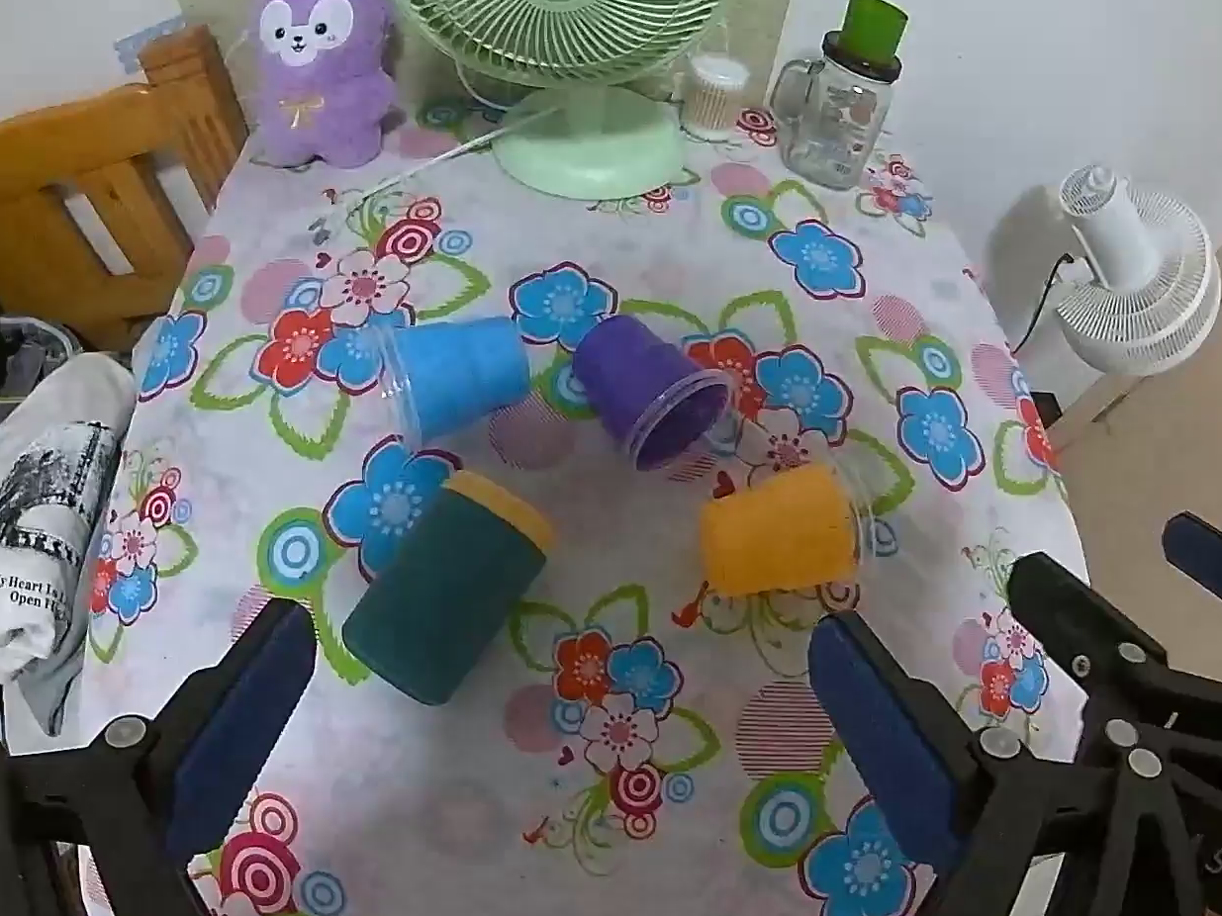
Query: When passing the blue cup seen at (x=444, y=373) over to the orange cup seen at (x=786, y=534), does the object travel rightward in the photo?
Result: Yes.
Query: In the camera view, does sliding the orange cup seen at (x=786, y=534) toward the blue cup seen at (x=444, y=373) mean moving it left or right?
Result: Left.
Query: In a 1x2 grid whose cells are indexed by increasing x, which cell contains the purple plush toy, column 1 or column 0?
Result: Column 0.
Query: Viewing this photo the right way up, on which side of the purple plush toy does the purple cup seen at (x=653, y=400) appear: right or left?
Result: Right.
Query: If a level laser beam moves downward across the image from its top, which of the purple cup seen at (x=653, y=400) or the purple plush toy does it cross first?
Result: The purple plush toy.
